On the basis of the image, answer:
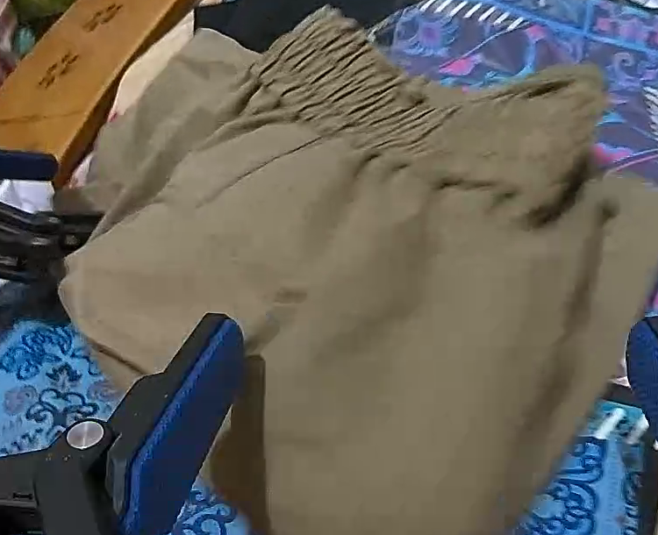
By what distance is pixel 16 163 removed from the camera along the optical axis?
0.292m

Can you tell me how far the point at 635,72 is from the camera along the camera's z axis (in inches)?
12.03

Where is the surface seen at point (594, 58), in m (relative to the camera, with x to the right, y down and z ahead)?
(0.176, -0.139, 0.313)

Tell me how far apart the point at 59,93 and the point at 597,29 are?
2.283 ft

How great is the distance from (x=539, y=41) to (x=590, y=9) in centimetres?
4.9

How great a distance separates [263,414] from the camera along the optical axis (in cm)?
12.6

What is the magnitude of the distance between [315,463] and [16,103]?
83.0cm

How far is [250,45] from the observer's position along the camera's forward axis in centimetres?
53.7

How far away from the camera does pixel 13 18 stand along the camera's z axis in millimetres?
1481

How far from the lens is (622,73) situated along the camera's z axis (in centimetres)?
30.6

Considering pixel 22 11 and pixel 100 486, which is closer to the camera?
pixel 100 486

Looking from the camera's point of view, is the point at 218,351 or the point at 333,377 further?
the point at 333,377

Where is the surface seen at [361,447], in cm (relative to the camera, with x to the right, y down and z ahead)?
(0.6, 4.2, 12.2)

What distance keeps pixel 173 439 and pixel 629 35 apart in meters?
0.368

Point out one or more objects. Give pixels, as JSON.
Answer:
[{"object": "elastic waistband", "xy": [353, 86]}]

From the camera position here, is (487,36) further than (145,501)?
Yes

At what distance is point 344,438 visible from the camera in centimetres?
12.3

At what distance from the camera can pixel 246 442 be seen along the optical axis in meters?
0.125
